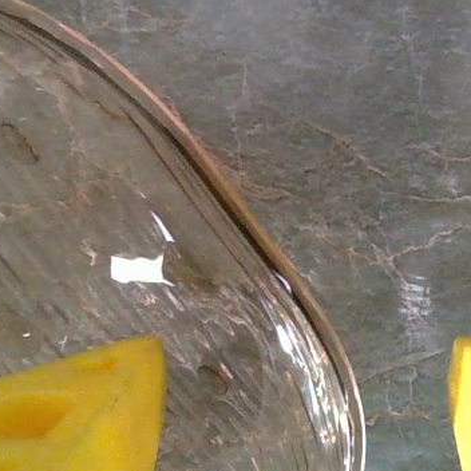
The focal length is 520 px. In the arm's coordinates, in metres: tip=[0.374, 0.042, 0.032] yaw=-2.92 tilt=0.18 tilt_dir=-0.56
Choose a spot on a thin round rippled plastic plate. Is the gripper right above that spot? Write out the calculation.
Thin round rippled plastic plate: pixel (55, 220)
Where the gripper would land: (317, 316)
Gap right in the picture ≈ -0.054 m
Gap up in the picture ≈ 0.019 m
Picture right, in the arm's axes = (cos(yaw), sin(yaw)) = (cos(-2.92), sin(-2.92)) = (-0.976, -0.220)
Picture up, in the arm's axes = (-sin(yaw), cos(yaw)) = (0.220, -0.976)
Move = gap right * picture right + gap up * picture up = -0.054 * (-0.976, -0.220) + 0.019 * (0.220, -0.976) = (0.057, -0.007) m
Goal = tip + move = (0.374, 0.042) + (0.057, -0.007) = (0.431, 0.035) m
Length of the move = sqrt(0.057^2 + (-0.007)^2) = 0.057 m
Lined up (within 0.02 m)? 0.057 >= 0.02, so no
